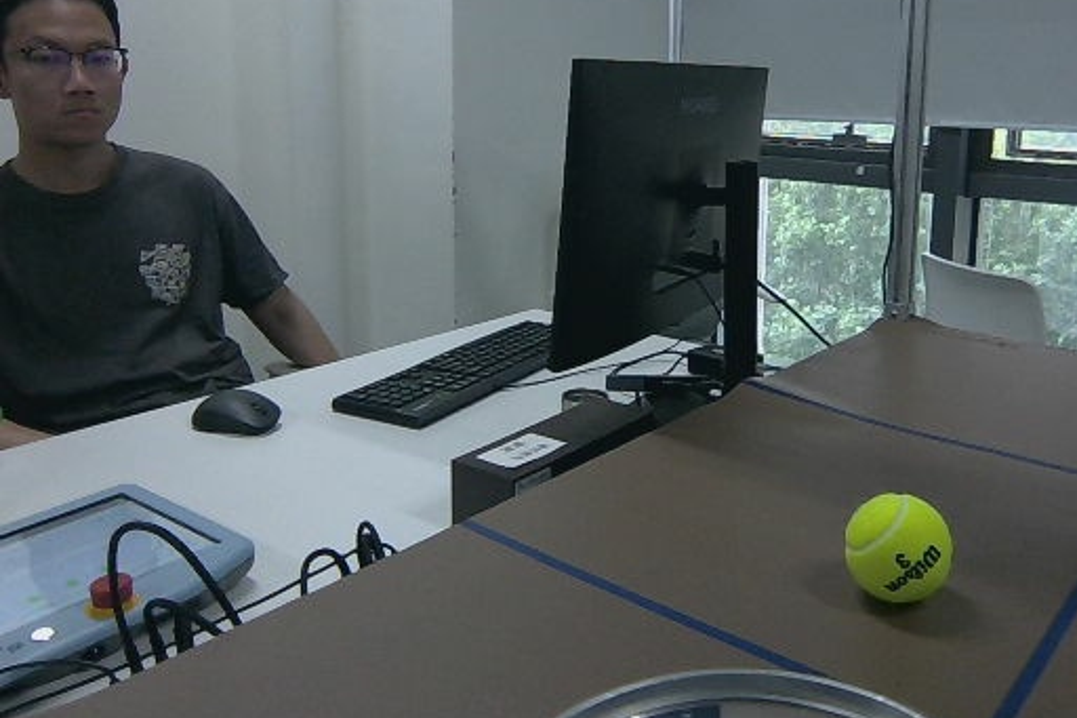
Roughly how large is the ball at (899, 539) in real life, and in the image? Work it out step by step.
Physical size ≈ 6.5 cm
Endpoints: (899, 495), (899, 603)
Size in pixels = 603 - 495 = 108 px
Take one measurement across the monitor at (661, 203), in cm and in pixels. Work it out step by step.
Physical size ≈ 31.3 cm
Endpoints: (654, 331), (669, 64)
Size in pixels = sqrt((669 - 654)^2 + (331 - 64)^2) = 267 px
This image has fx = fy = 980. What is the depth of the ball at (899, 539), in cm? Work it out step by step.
Distance from the camera = focal length * physical size / size in pixels = 980 * 6.5 / 108 = 59.0 cm
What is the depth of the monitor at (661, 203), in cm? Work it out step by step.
Distance from the camera = focal length * physical size / size in pixels = 980 * 31.3 / 267 = 114.9 cm
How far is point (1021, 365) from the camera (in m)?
1.146
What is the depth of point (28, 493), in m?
0.979
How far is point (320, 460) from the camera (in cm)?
107.9
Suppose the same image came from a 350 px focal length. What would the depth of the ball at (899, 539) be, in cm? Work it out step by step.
Distance from the camera = focal length * physical size / size in pixels = 350 * 6.5 / 108 = 21.1 cm
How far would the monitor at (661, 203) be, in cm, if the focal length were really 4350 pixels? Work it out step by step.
Distance from the camera = focal length * physical size / size in pixels = 4350 * 31.3 / 267 = 509.9 cm
